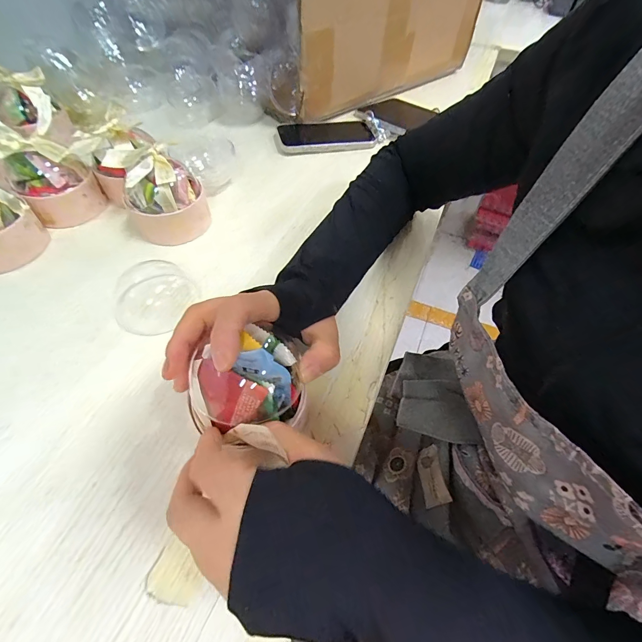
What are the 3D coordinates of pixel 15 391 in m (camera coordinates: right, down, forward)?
(-0.252, 0.058, 0.279)

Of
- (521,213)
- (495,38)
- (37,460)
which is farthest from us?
(495,38)

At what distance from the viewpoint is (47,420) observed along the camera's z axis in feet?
0.865

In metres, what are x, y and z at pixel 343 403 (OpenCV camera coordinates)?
(0.019, 0.069, 0.282)

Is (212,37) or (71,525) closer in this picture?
(71,525)

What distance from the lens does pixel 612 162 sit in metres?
0.180

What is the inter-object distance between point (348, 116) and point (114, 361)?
541mm

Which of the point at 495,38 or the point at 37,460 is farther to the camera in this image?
the point at 495,38

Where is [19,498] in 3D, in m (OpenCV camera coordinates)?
(-0.208, 0.122, 0.234)

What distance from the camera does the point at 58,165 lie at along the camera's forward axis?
366mm

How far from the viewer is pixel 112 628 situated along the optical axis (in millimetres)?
196

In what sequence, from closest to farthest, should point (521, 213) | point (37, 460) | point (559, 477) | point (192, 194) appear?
point (559, 477) → point (521, 213) → point (37, 460) → point (192, 194)

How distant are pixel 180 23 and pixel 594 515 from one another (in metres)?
0.861

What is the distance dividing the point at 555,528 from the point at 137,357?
34.9cm

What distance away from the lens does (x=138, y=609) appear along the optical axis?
20.1 centimetres

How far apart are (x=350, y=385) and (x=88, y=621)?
0.221 meters

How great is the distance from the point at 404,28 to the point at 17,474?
2.488ft

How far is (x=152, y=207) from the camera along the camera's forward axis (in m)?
0.351

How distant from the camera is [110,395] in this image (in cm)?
27.8

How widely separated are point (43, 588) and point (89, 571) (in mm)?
25

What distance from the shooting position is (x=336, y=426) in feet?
0.885

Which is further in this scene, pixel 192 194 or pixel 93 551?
pixel 192 194

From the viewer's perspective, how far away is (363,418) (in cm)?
27.5
